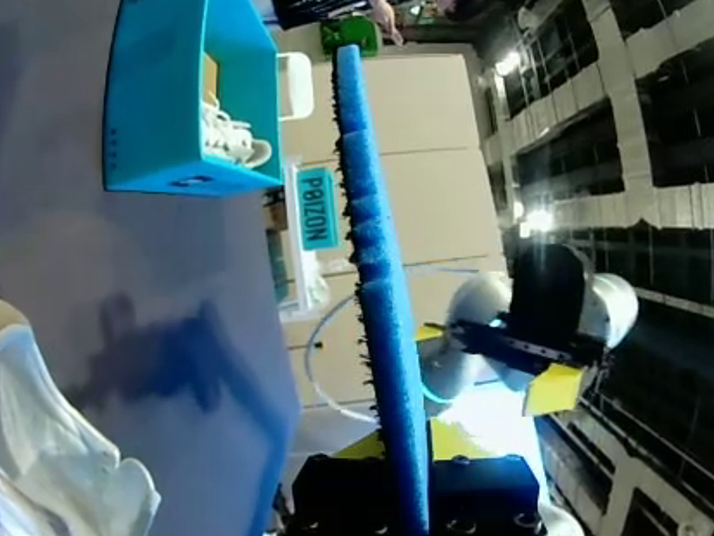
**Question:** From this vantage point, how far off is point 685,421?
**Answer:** The camera is separated from point 685,421 by 2.98 m.

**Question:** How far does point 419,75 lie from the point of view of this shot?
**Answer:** Point 419,75 appears at a camera distance of 2.41 m.

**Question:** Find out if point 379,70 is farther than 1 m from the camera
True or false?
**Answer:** true

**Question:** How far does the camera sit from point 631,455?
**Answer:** The distance between the lens and point 631,455 is 3.82 m.

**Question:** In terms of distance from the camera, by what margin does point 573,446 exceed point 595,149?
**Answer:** The offset in depth of point 573,446 relative to point 595,149 is 0.73 m.

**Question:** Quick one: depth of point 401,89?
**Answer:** From the lens, point 401,89 is about 2.41 m away.

